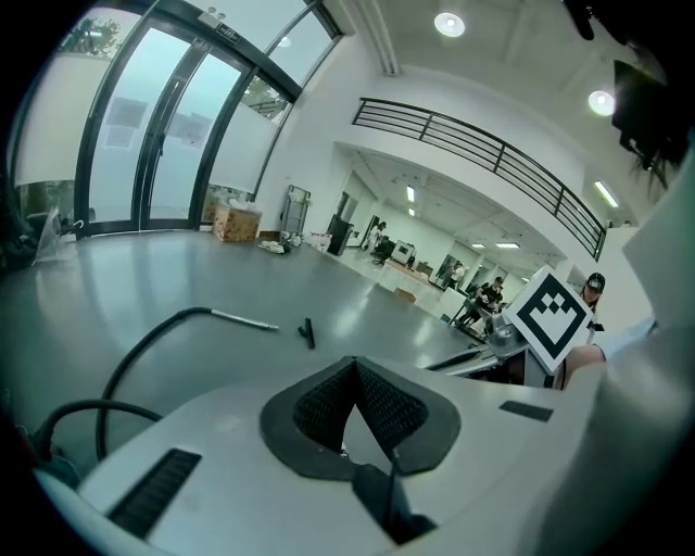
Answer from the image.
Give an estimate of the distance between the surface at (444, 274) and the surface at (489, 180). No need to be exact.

~5.0 meters.

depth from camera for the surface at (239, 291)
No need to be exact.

~1.3 meters.

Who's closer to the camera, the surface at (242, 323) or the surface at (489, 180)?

The surface at (242, 323).

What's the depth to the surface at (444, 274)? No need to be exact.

~6.5 meters.

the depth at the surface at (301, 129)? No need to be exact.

~2.1 meters.

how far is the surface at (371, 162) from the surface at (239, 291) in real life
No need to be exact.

~4.5 meters.

